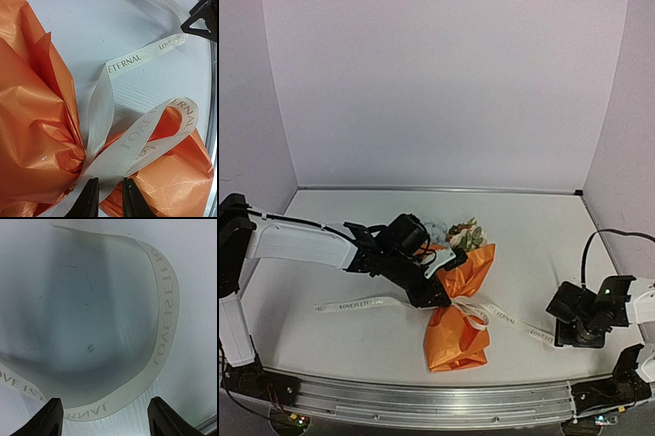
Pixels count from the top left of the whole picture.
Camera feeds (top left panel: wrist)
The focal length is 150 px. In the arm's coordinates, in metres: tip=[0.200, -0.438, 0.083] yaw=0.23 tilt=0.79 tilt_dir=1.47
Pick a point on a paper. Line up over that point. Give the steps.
Paper: pixel (30, 127)
Going straight down, the gripper lands at: (113, 183)
Error right in the image ≈ -0.054 m
Error up in the image ≈ 0.034 m
Image right, in the arm's axes = (cos(yaw), sin(yaw)) = (cos(0.23), sin(0.23)) = (0.974, 0.228)
Image up, in the arm's axes = (-sin(yaw), cos(yaw)) = (-0.228, 0.974)
Move = error right * image right + error up * image up = -0.054 * (0.974, 0.228) + 0.034 * (-0.228, 0.974) = (-0.060, 0.021) m
New position = tip + move = (0.200, -0.438) + (-0.060, 0.021) = (0.140, -0.417) m
Length of the move = sqrt((-0.060)^2 + 0.021^2) = 0.064 m
Lined up before moving (within 0.02 m)? 0.064 >= 0.02, so no
